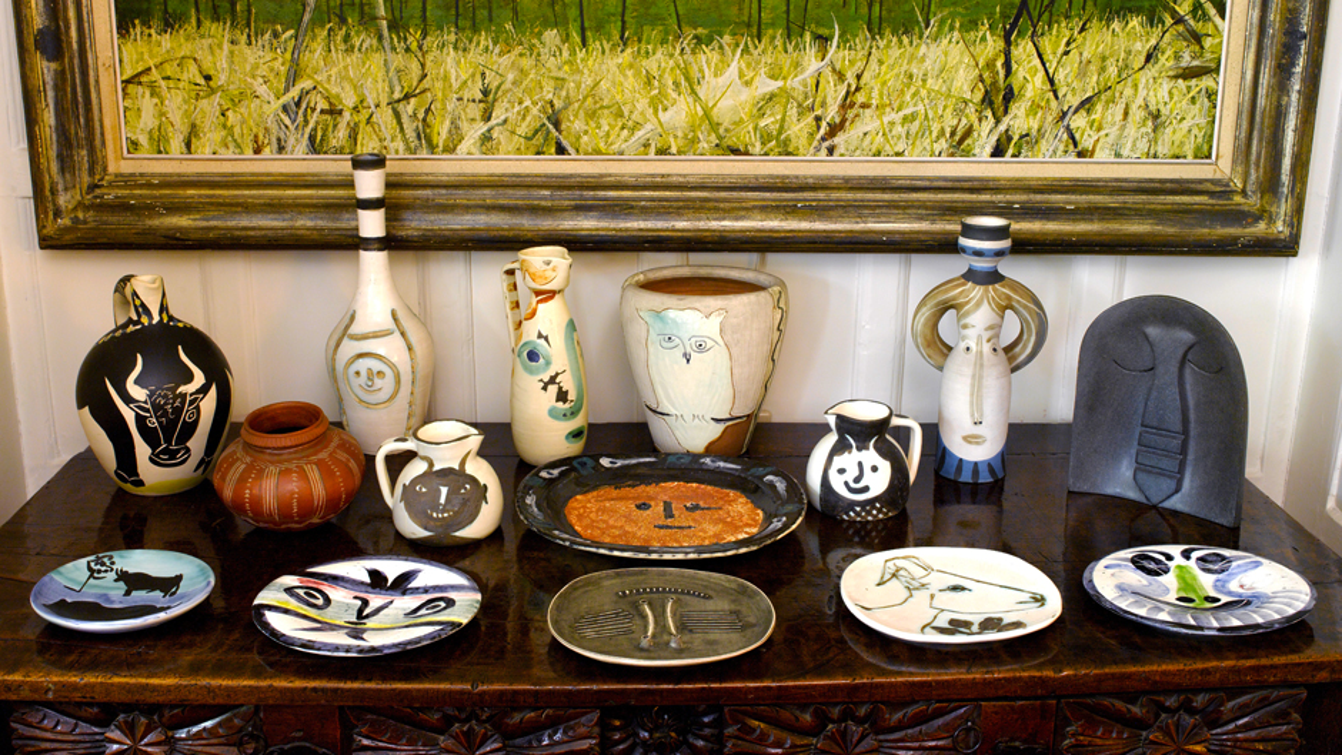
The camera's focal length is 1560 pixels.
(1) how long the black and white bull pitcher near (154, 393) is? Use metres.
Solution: ~0.29 metres
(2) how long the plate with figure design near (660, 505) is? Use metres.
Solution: ~0.38 metres
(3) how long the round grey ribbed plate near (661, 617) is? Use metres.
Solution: ~0.26 metres
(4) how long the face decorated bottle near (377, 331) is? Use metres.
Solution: ~0.40 metres
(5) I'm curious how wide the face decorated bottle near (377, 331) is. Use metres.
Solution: ~0.13 metres
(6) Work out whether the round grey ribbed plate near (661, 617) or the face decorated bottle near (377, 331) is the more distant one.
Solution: the face decorated bottle
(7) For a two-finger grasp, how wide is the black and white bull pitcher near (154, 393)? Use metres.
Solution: ~0.21 metres
